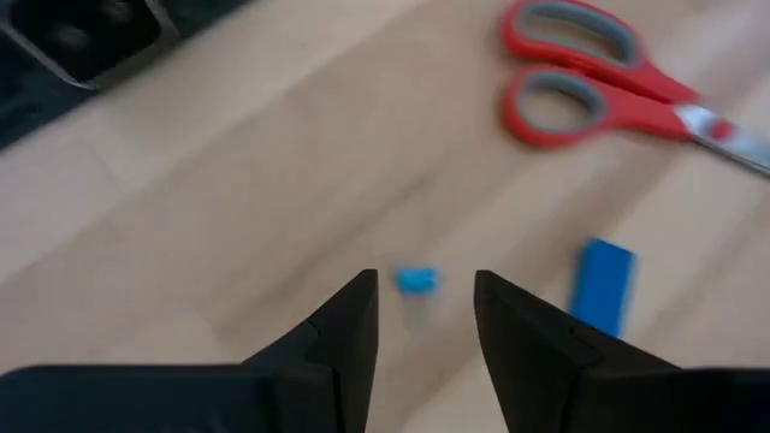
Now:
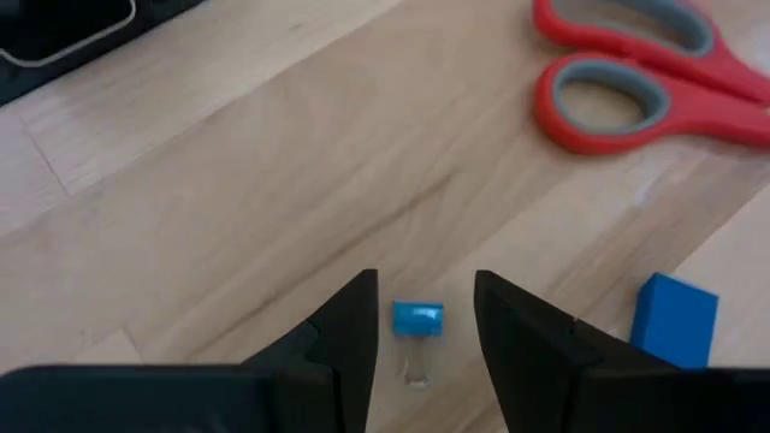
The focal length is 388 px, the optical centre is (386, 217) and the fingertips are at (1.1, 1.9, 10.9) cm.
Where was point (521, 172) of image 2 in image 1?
[492, 164]
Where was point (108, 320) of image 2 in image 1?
[168, 301]
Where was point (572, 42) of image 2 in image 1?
[531, 57]
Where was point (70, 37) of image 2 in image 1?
[112, 59]
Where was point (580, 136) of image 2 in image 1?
[538, 135]
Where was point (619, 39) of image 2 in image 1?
[567, 54]
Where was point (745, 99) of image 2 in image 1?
[659, 100]
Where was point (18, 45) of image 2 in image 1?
[76, 69]
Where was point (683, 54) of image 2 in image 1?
[616, 65]
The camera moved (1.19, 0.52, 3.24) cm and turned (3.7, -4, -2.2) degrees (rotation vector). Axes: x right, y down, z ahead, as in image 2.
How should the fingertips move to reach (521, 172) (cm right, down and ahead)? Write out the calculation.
In image 1: (492, 164)
Lens distortion: small
Without the rotation = (492, 164) rotated by (-3.7, 4, 2.2) degrees = (522, 193)
Disparity in y = 193 − 172 = 21 px
Pixels from centre = 193 − 217 = -24 px
Depth = (focal length × move down − pixels from centre × move ahead) / disparity = (388 × 0.52 − (-24) × 3.24) / 21 = (201.76 − (-77.76)) / 21 = 279.52 / 21 = 13.3 cm
Right of the camera = (x − centre x) × depth / focal length = (521 − 386) × 13.3 / 388 = 4.6 cm
Down from the camera = (y − centre y) × depth / focal length = (172 − 217) × 13.3 / 388 = -1.5 cm
Offset = (right, down, depth) − fingertips = (4.6, -1.5, 13.3) − (1.1, 1.9, 10.9) = (3.5, -3.4, 2.4) cm
Between the fingers? no
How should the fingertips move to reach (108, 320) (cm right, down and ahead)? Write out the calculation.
In image 1: (168, 301)
Lens distortion: small
Without the rotation = (168, 301) rotated by (-3.7, 4, 2.2) degrees = (196, 316)
Disparity in x = 196 − 108 = 88 px
Pixels from centre = 196 − 386 = -190 px
Depth = (focal length × move right − pixels from centre × move ahead) / disparity = (388 × 1.19 − (-190) × 3.24) / 88 = (461.72 − (-615.6)) / 88 = 1077.32 / 88 = 12.2 cm
Right of the camera = (x − centre x) × depth / focal length = (108 − 386) × 12.2 / 388 = -8.7 cm
Down from the camera = (y − centre y) × depth / focal length = (320 − 217) × 12.2 / 388 = 3.2 cm
Offset = (right, down, depth) − fingertips = (-8.7, 3.2, 12.2) − (1.1, 1.9, 10.9) = (-9.8, 1.3, 1.3) cm
Between the fingers? no
